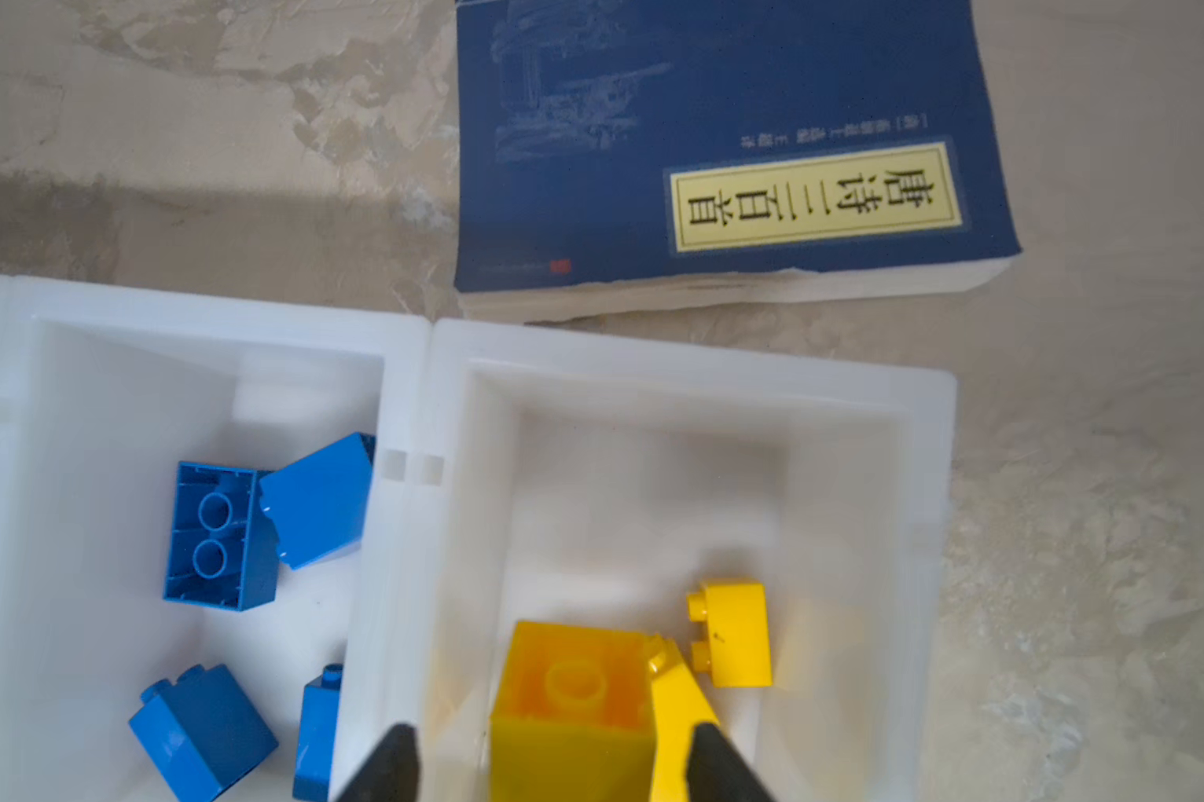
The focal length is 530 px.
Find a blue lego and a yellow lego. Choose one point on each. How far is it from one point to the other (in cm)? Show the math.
Blue lego: at (203, 733), depth ≈ 18.8 cm
Yellow lego: at (727, 606), depth ≈ 17.9 cm
Offset in the image plane ≈ 18.7 cm
Depth offset = 18.8 − 17.9 = 0.9 cm
Total distance = √(offset in the image plane² + depth offset²) = √(18.7² + 0.9²) = 18.7 cm
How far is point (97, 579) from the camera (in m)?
0.171
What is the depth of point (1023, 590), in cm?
18.3
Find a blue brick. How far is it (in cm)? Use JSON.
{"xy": [224, 543], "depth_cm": 19.5}
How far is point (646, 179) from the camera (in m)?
0.192
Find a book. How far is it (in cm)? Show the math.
Pixel: (711, 147)
Edge pixels: (461, 158), (999, 158)
Apparent span = 999 − 461 = 538 px
Physical span ≈ 18.6 cm
Distance = focal length × physical span / apparent span = 530 × 18.6 / 538 = 18.3 cm
